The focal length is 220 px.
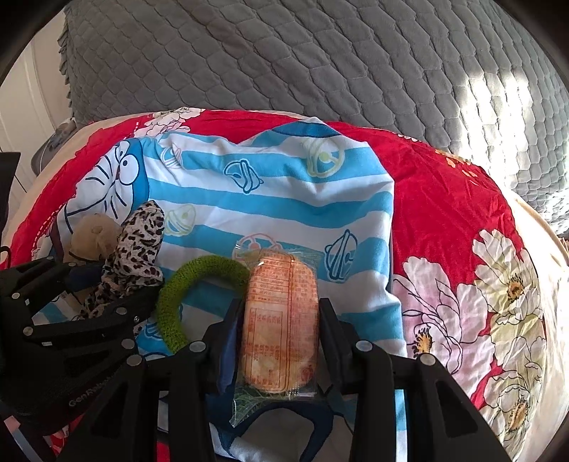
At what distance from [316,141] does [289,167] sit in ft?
0.097

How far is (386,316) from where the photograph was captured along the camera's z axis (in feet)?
0.320

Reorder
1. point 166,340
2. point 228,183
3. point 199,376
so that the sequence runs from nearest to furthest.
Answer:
point 199,376 → point 166,340 → point 228,183

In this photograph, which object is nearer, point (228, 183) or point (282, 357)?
point (282, 357)

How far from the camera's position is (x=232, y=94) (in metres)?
0.325

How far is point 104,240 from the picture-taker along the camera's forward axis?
0.117 metres

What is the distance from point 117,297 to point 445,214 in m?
0.291

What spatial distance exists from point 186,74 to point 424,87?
0.440 metres

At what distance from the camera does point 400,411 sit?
2.45 inches

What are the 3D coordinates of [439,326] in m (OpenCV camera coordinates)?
(0.118, 0.059, 0.126)

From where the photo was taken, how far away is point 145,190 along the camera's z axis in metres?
0.196

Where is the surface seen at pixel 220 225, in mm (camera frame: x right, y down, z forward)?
(-52, -19, 176)

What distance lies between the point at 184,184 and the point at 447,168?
0.319m

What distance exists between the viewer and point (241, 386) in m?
0.080

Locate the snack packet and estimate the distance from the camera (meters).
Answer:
(278,320), 0.095 meters

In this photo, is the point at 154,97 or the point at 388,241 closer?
the point at 388,241

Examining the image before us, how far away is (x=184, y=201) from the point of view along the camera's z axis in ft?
0.631

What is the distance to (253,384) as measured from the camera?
0.080 meters
